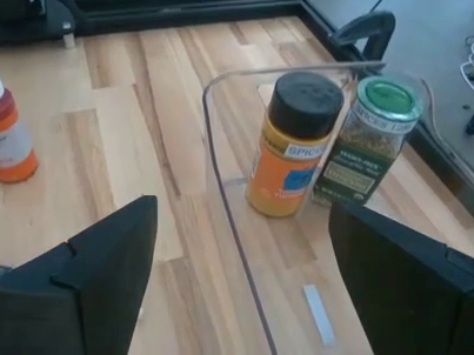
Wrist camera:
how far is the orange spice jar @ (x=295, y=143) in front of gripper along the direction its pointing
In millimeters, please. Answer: About 133 millimeters
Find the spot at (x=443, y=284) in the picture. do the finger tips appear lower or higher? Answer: Higher
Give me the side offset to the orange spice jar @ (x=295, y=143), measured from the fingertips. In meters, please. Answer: Right: 0.040 meters
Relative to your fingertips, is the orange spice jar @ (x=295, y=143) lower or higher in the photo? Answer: Higher
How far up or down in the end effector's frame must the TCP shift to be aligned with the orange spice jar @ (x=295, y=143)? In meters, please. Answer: Down: 0.029 meters
